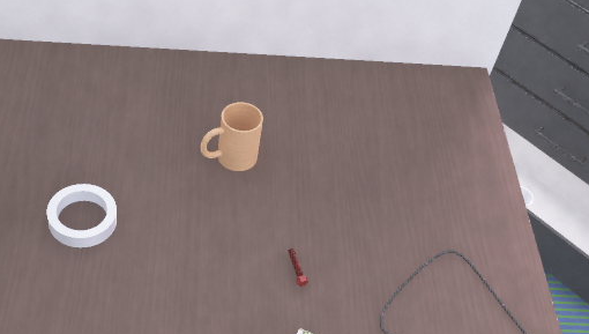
What depth does the camera see pixel x=98, y=203 at?
about 1.28 metres
How far does the camera sit from pixel x=222, y=157?
about 1.36 metres
How far does the camera sit from pixel x=366, y=58?
about 1.59 metres
Not the pixel distance, the real one: how far is pixel x=288, y=62 from pixel x=98, y=203?
about 0.47 metres
Which sits in front relative to the camera, pixel x=114, y=210 or pixel x=288, y=62?
pixel x=114, y=210
Which is further into the scene, pixel x=246, y=123 or pixel x=283, y=333?
pixel x=246, y=123
